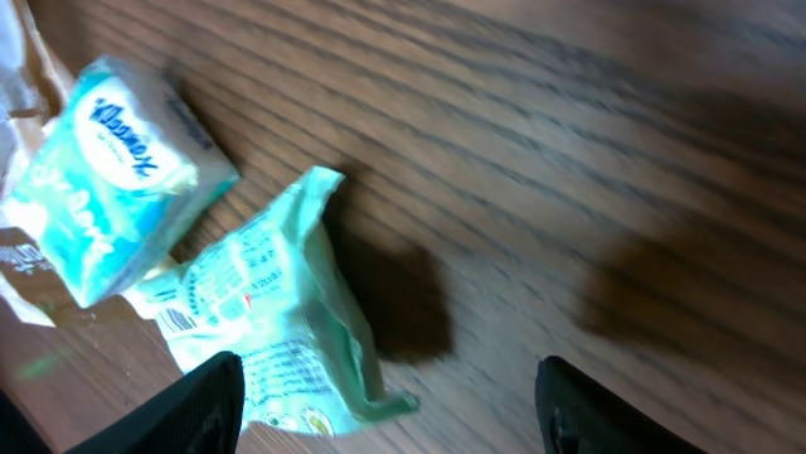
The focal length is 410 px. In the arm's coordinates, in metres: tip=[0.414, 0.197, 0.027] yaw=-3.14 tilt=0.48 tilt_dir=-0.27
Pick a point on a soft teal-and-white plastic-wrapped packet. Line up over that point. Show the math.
Soft teal-and-white plastic-wrapped packet: at (256, 302)
Where the gripper would land: (450, 309)
Gap right in the picture ≈ -0.051 m
Gap up in the picture ≈ 0.003 m
Picture right, in the arm's axes = (cos(yaw), sin(yaw)) = (cos(-3.14), sin(-3.14)) = (-1.000, -0.002)
Picture up, in the arm's axes = (-sin(yaw), cos(yaw)) = (0.002, -1.000)
Move = gap right × picture right + gap up × picture up = -0.051 × (-1.000, -0.002) + 0.003 × (0.002, -1.000) = (0.051, -0.003) m
Target = tip + move = (0.414, 0.197) + (0.051, -0.003) = (0.465, 0.194) m
Distance to move = √(0.051² + (-0.003)²) = 0.051 m
Lined up before moving (within 0.02 m)? 0.051 ≥ 0.02, so no
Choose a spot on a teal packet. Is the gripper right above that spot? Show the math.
Teal packet: at (130, 169)
Where the gripper would land: (450, 309)
Gap right in the picture ≈ -0.096 m
Gap up in the picture ≈ 0.040 m
Picture right, in the arm's axes = (cos(yaw), sin(yaw)) = (cos(-3.14), sin(-3.14)) = (-1.000, -0.002)
Picture up, in the arm's axes = (-sin(yaw), cos(yaw)) = (0.002, -1.000)
Move = gap right × picture right + gap up × picture up = -0.096 × (-1.000, -0.002) + 0.040 × (0.002, -1.000) = (0.096, -0.040) m
Target = tip + move = (0.414, 0.197) + (0.096, -0.040) = (0.510, 0.157) m
Distance to move = √(0.096² + (-0.040)²) = 0.104 m
Lined up (within 0.02 m)? 0.104 ≥ 0.02, so no
